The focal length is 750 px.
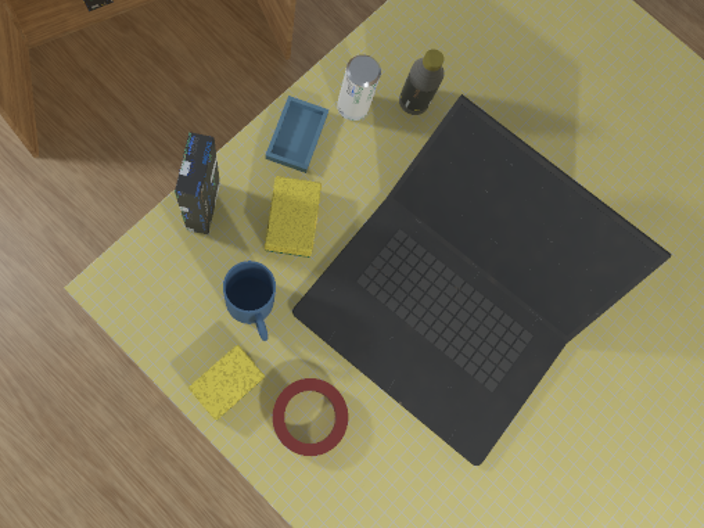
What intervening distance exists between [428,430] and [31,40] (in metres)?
1.625

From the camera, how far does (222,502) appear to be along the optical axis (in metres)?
1.869

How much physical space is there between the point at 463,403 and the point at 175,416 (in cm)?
98.4

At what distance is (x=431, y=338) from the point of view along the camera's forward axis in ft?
3.819

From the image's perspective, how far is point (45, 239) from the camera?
195.7 cm

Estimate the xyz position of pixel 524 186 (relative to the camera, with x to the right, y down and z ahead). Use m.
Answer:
(0.246, -0.111, 1.087)

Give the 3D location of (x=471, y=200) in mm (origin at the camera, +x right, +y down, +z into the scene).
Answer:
(179, -96, 1137)

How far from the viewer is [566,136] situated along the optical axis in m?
1.286

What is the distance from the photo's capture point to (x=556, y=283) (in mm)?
1145

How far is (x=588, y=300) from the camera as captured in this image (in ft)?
3.723

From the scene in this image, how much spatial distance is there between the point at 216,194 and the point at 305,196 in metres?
0.141

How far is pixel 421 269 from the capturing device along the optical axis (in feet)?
3.895

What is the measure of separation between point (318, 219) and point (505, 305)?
1.055 feet

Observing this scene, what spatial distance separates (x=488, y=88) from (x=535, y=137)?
0.383ft

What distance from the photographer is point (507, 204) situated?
3.653 ft

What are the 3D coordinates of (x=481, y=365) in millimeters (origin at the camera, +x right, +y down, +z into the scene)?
(196, 153, 1166)

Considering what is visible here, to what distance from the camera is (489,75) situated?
1.295 meters
